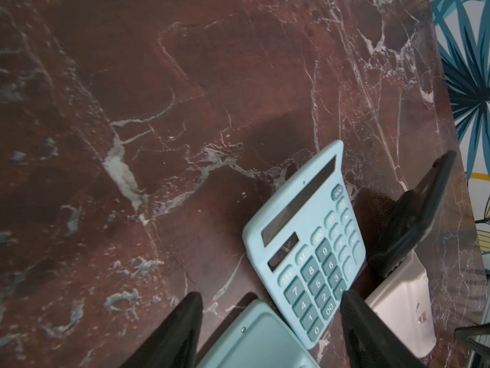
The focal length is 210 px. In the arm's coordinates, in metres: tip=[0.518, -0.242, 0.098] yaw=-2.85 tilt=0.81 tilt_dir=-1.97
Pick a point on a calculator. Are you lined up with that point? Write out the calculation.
Calculator: pixel (303, 240)
Spot straight below the gripper: (215, 265)
Gap right in the image ≈ 0.067 m
Gap up in the image ≈ 0.014 m
Image right, in the arm's axes = (cos(yaw), sin(yaw)) = (cos(-2.85), sin(-2.85)) = (-0.958, -0.287)
Image up, in the arm's axes = (-sin(yaw), cos(yaw)) = (0.287, -0.958)
Move = gap right × image right + gap up × image up = 0.067 × (-0.958, -0.287) + 0.014 × (0.287, -0.958) = (-0.060, -0.033) m
Target = tip + move = (0.518, -0.242) + (-0.060, -0.033) = (0.458, -0.275) m
Length of the move = √((-0.060)² + (-0.033)²) = 0.068 m
Lined up (within 0.02 m)? 0.068 ≥ 0.02, so no
